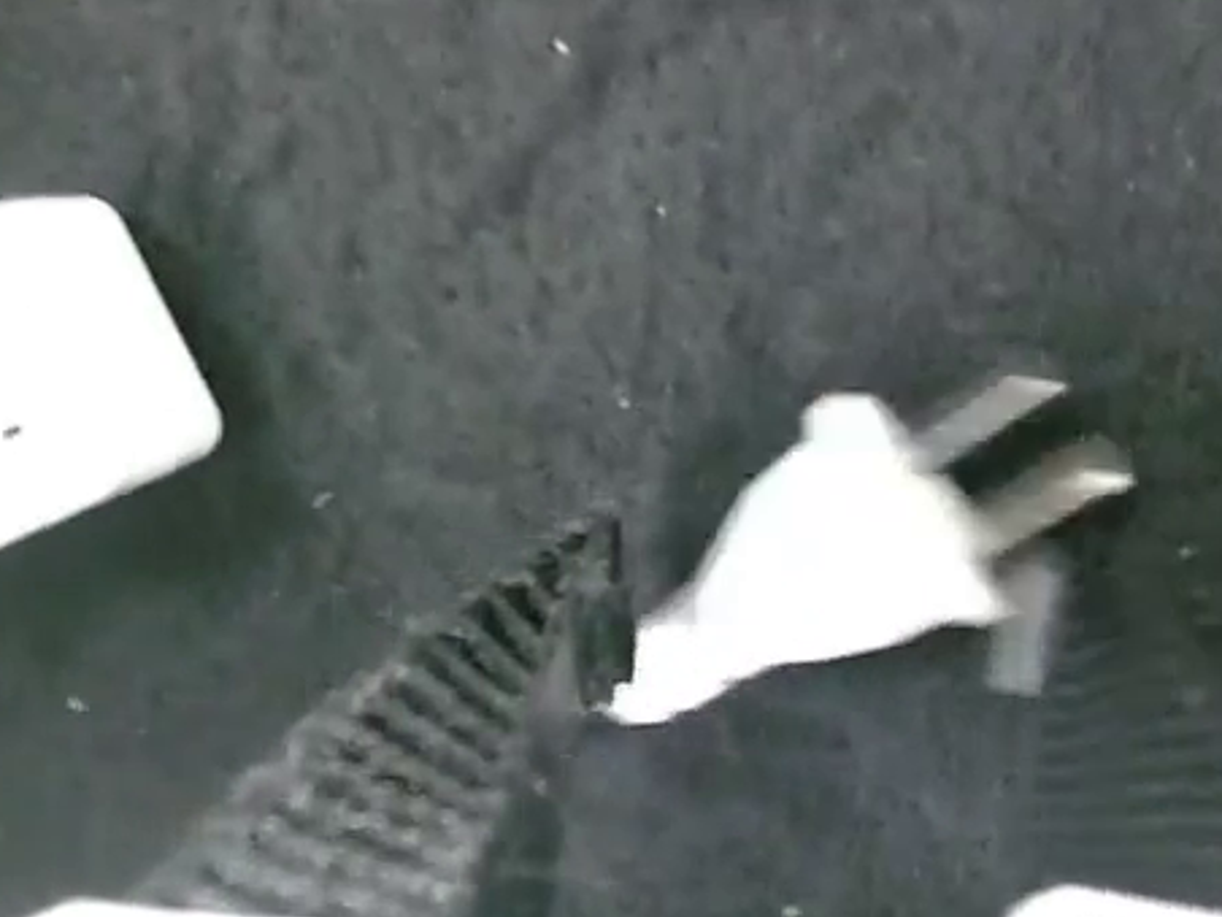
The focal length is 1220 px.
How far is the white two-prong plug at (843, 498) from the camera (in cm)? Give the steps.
Physical size ≈ 2.5 cm
Edge pixels: (816, 402), (885, 647)
Size in the image = sqrt((885 - 816)^2 + (647 - 402)^2) = 255 px
Distance from the camera = focal length * physical size / size in the image = 1220 * 2.5 / 255 = 12.0 cm
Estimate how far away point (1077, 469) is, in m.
0.119
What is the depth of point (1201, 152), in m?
0.114
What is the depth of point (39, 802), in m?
0.146
